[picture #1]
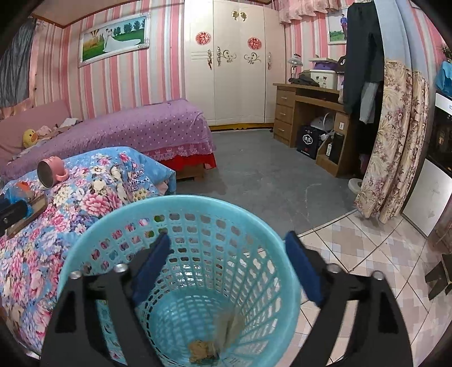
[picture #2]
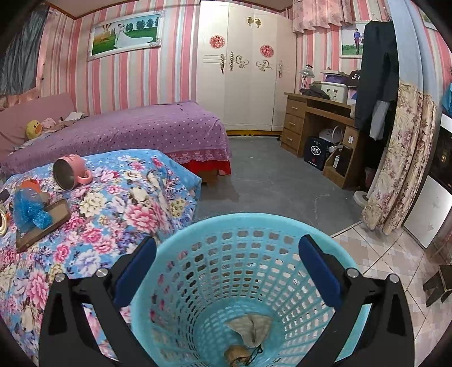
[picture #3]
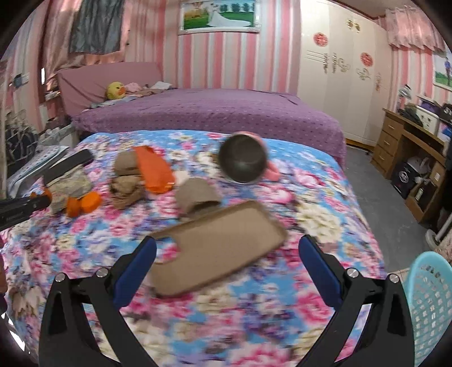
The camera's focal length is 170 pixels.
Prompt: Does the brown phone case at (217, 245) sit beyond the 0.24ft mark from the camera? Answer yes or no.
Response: Yes.

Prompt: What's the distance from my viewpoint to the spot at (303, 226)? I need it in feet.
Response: 0.6

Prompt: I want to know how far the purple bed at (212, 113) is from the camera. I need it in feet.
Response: 3.0

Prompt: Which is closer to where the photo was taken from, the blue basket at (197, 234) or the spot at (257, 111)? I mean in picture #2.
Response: blue basket at (197, 234)

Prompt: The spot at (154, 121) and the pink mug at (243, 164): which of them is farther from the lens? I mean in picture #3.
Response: spot at (154, 121)

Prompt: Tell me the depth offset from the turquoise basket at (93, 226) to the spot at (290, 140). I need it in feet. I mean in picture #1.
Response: 5.6

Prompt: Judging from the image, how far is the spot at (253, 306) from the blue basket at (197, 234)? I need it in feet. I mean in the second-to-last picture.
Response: 0.8

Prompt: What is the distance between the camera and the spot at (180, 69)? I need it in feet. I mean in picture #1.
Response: 7.7

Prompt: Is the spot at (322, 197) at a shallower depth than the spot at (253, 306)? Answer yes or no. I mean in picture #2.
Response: No.

